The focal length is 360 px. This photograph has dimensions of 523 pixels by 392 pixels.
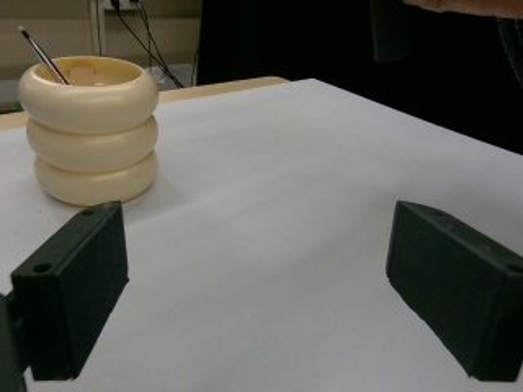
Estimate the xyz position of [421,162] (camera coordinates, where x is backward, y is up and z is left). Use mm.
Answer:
(-479, 43, -205)

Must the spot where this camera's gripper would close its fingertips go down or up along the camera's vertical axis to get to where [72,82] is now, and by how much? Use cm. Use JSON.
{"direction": "up", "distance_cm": 10.7}

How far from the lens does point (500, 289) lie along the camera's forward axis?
0.07 metres

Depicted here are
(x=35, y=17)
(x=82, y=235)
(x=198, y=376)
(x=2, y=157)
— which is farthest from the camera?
(x=35, y=17)

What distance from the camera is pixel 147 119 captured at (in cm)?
28.4

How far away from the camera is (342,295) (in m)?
0.26

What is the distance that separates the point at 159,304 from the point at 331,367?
10.9 cm

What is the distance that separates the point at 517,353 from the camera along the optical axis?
0.07m

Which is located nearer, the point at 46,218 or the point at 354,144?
the point at 46,218

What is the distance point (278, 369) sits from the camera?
0.20m

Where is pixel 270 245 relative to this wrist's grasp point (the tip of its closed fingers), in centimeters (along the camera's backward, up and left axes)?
(-17.2, -3.2, -0.8)

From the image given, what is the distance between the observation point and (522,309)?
0.235 ft

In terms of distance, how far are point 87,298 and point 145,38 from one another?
1773 mm

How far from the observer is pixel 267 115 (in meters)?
0.53

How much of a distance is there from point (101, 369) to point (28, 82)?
0.20m

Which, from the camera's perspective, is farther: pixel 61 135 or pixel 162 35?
pixel 162 35

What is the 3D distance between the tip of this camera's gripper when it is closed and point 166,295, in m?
0.14

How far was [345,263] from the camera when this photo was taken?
28.5cm

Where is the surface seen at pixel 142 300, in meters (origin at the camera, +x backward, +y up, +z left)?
(-0.219, -0.066, 0.075)

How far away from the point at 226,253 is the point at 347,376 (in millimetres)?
114

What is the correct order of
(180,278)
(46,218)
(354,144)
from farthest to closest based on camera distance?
1. (354,144)
2. (46,218)
3. (180,278)

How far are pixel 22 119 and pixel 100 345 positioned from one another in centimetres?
38.1

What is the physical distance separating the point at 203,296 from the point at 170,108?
33.3 cm

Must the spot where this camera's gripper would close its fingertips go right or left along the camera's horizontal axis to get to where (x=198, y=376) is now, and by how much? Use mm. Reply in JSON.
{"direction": "left", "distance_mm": 33}

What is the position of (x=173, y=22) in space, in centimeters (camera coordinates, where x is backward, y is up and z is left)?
(-163.5, 82.0, 41.2)

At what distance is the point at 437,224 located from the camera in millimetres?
88

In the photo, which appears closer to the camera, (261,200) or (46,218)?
(46,218)
